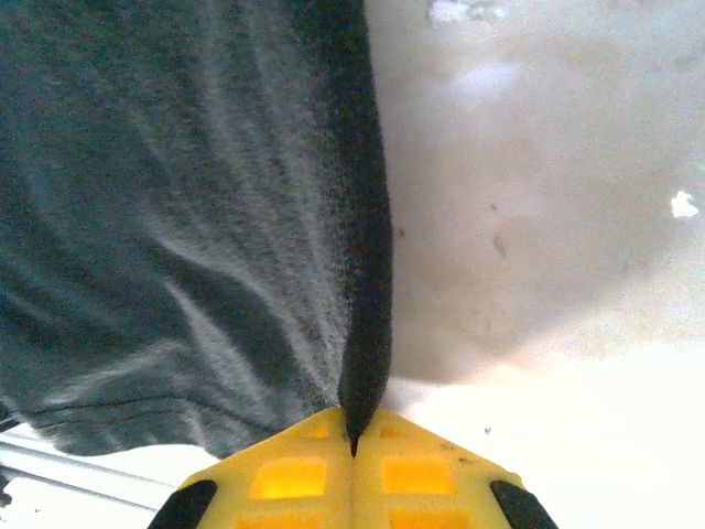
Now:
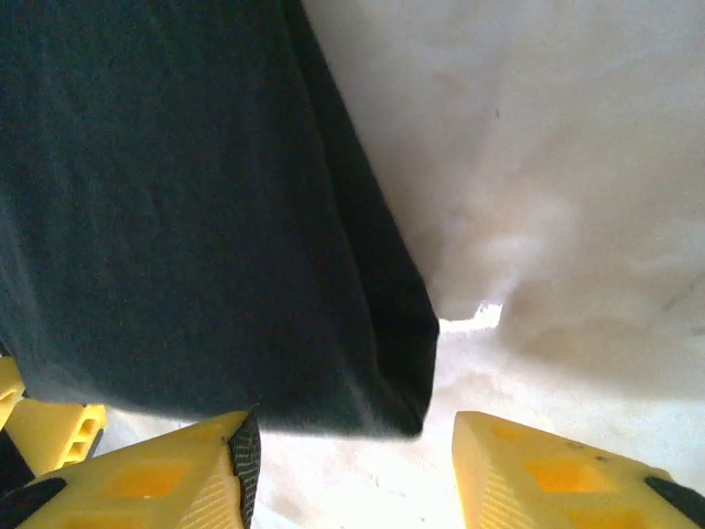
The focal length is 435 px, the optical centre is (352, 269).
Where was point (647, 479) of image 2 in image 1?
on the gripper
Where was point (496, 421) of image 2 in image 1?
on the gripper
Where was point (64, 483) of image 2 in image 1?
on the gripper
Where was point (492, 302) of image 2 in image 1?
moved
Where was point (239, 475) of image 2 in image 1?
on the gripper
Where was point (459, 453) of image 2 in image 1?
on the gripper
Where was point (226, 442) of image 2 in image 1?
on the gripper
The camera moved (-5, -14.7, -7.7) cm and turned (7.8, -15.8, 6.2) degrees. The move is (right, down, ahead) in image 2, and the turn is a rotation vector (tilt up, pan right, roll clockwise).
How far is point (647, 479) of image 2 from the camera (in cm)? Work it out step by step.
In image 1: it moves with the camera, so can't triangulate
Depth by eye ≈ 6.2 cm
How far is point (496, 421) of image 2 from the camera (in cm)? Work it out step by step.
In image 1: it moves with the camera, so can't triangulate
Depth by eye ≈ 8.3 cm
